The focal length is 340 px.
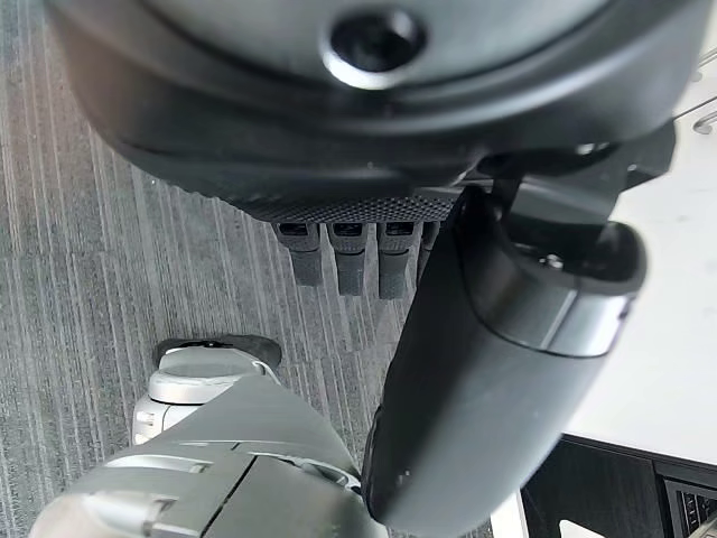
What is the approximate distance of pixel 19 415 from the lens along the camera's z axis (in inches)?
17.78

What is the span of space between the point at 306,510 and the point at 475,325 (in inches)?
3.32

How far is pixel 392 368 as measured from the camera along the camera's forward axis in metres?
0.085

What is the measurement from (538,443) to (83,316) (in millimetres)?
622

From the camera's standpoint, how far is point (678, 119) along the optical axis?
37.6 centimetres

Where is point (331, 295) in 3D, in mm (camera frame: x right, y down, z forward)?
(-84, 25, 644)

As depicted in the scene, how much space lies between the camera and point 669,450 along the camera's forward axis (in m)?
0.419

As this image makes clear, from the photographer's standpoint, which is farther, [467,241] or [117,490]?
[117,490]

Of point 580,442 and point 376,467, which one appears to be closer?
point 376,467

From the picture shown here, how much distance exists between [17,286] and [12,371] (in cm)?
11.7

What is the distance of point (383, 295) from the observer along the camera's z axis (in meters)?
0.189

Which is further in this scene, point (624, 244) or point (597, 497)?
point (597, 497)

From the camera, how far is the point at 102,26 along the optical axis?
46 mm

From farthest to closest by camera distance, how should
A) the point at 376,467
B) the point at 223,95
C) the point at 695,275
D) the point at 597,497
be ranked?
the point at 597,497 > the point at 695,275 > the point at 376,467 > the point at 223,95

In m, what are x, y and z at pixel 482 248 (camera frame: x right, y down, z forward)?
(0.019, -0.006, 0.060)

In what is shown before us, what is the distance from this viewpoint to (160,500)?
0.102 metres

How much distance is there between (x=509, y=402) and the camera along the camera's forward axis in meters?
0.067

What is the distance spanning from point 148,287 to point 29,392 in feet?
0.660

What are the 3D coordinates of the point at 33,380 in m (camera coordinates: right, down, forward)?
(-0.473, 0.136, 0.462)

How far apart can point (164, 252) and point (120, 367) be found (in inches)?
7.15

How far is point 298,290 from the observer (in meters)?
0.620

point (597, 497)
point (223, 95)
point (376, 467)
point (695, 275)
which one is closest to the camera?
point (223, 95)

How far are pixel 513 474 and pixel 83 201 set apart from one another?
65.7cm
